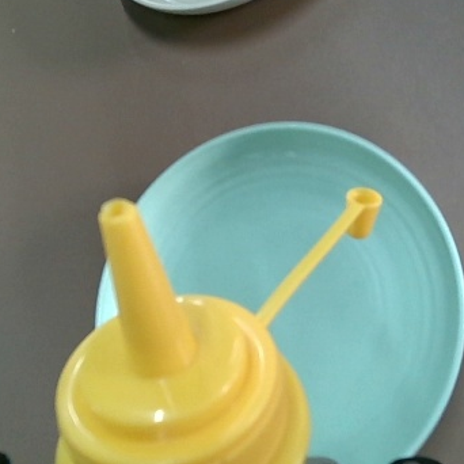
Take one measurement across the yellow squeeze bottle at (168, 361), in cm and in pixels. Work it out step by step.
Actual size ≈ 4.5 cm
Opposite edges: (83, 341), (303, 395)
Size in pixels = √((303 - 83)² + (395 - 341)²) = 227 px
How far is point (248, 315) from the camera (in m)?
0.104
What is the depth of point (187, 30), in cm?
36.1
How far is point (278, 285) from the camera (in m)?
0.282
